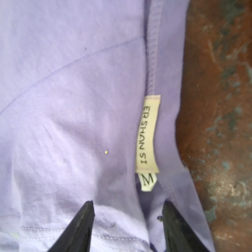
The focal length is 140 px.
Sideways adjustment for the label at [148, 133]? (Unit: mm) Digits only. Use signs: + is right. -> 14
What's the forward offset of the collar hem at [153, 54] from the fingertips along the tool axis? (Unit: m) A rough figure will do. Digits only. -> 0.02
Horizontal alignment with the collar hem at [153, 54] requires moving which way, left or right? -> right
